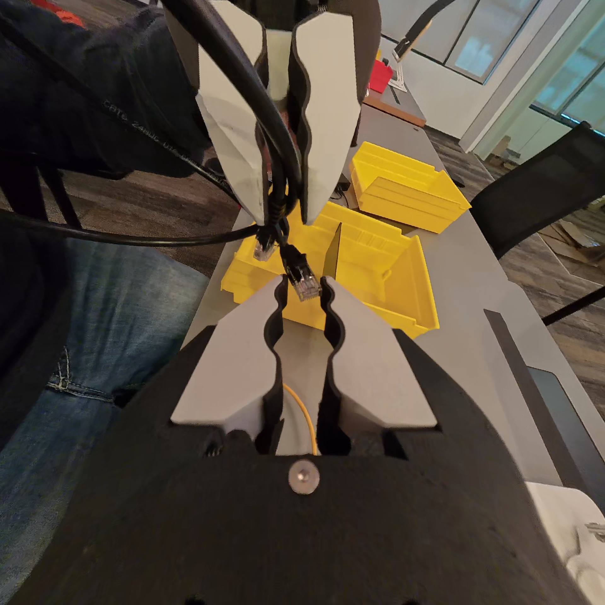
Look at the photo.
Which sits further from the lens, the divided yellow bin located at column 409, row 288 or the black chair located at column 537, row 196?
the black chair
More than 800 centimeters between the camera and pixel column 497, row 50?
no
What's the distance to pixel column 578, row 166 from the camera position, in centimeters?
~92.4 centimeters
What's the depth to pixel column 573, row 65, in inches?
~141.1 inches
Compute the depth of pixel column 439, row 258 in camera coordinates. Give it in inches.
~26.1 inches
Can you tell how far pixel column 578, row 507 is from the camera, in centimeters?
~35.5 centimeters
